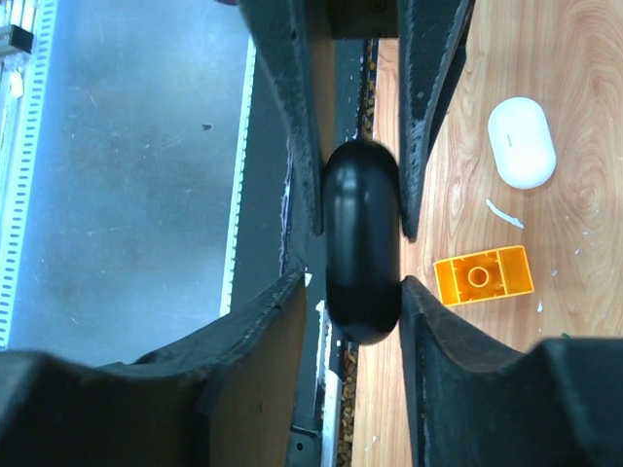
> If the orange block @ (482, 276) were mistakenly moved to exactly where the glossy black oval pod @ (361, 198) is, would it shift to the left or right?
left
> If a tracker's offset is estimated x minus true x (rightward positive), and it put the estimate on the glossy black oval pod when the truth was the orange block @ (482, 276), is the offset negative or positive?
negative
